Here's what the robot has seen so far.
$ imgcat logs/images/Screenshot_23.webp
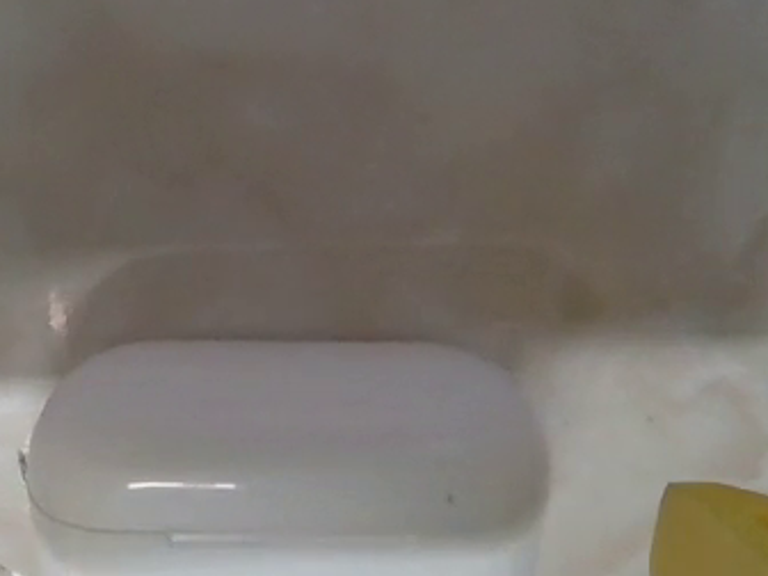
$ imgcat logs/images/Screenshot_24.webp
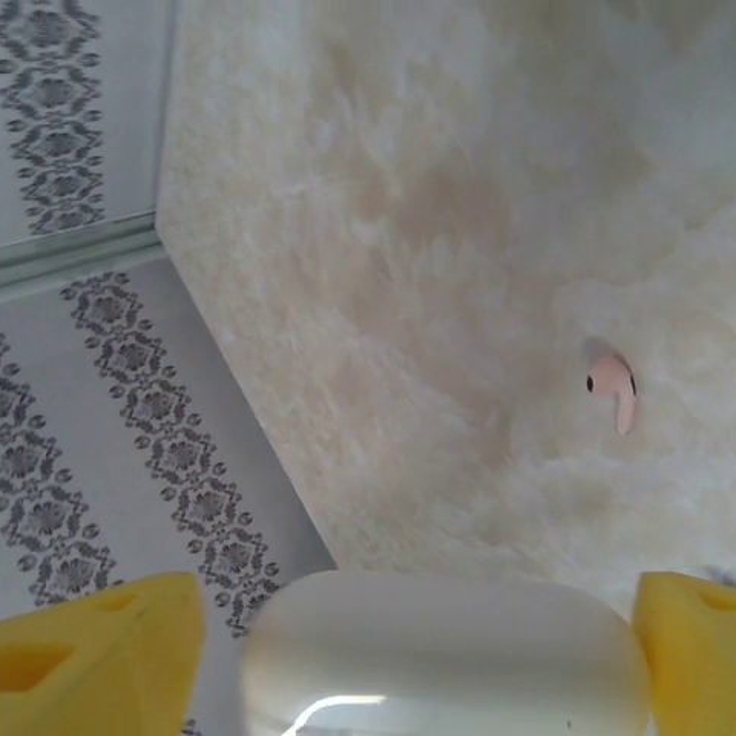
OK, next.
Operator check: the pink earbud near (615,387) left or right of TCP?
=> right
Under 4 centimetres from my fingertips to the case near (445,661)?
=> yes
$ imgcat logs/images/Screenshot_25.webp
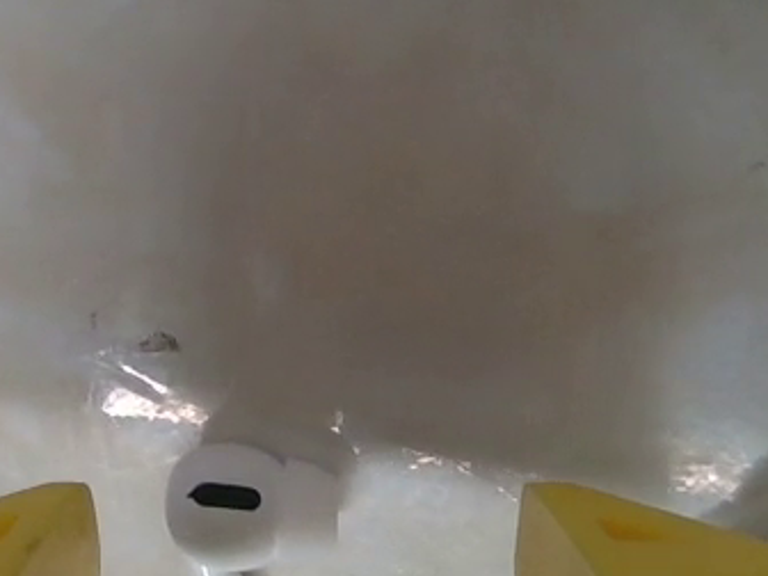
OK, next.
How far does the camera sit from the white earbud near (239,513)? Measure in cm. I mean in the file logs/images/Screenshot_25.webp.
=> 10.9 centimetres
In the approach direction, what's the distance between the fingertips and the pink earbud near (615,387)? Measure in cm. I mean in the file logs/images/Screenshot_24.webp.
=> 13.1 centimetres
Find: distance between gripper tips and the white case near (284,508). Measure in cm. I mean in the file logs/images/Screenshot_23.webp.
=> 0.4 centimetres
